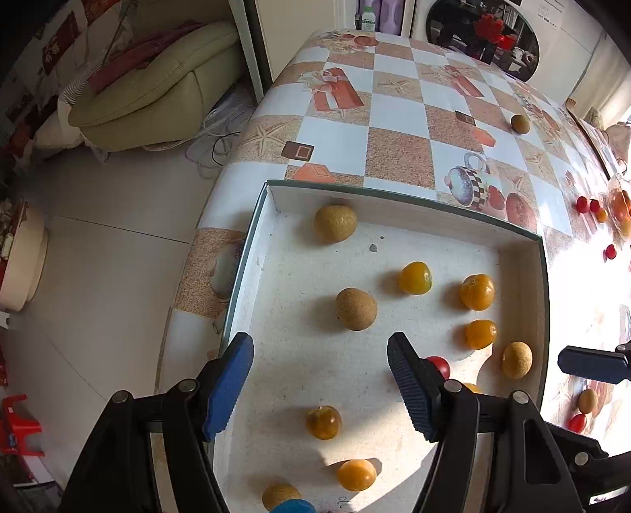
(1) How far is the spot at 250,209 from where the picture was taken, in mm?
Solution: 184 millimeters or so.
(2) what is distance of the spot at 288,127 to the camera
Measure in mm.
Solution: I'd say 213 millimeters.
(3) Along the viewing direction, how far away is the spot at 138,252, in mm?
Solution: Roughly 829 millimeters from the viewpoint.
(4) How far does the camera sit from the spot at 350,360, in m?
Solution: 0.143 meters or so.
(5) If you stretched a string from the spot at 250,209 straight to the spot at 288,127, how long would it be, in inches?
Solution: About 3.7 inches, straight-line.
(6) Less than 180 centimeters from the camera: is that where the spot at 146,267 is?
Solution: Yes.
